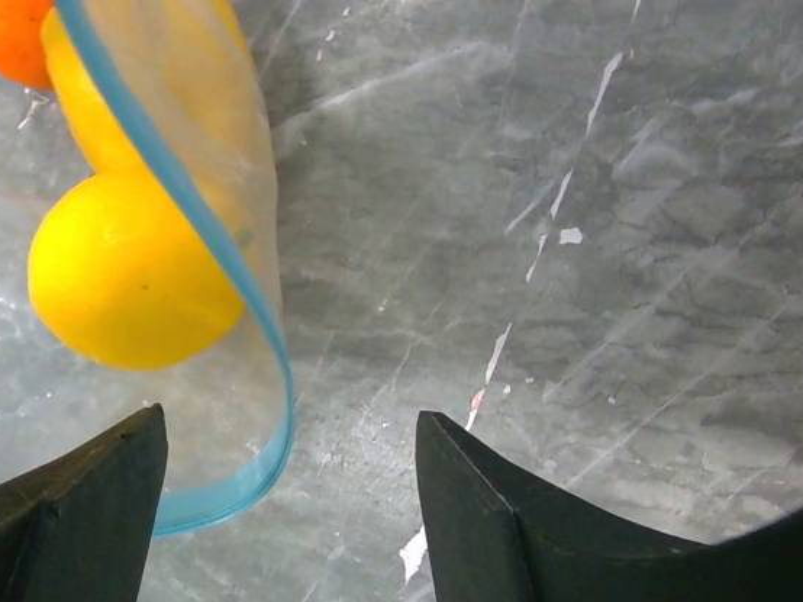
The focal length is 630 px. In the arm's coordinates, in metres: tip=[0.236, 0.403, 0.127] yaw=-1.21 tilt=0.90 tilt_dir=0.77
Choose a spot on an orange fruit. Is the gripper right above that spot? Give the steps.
Orange fruit: at (3, 32)
Spot straight below the gripper: (433, 373)
Gap right in the image ≈ -0.155 m
Gap up in the image ≈ 0.135 m
Image right, in the arm's axes = (cos(yaw), sin(yaw)) = (cos(-1.21), sin(-1.21)) = (0.353, -0.936)
Image up, in the arm's axes = (-sin(yaw), cos(yaw)) = (0.936, 0.353)
Move = gap right × image right + gap up × image up = -0.155 × (0.353, -0.936) + 0.135 × (0.936, 0.353) = (0.072, 0.193) m
Target = tip + move = (0.236, 0.403) + (0.072, 0.193) = (0.308, 0.596) m
Length of the move = √(0.072² + 0.193²) = 0.206 m
Lined up (within 0.02 m)? 0.206 ≥ 0.02, so no
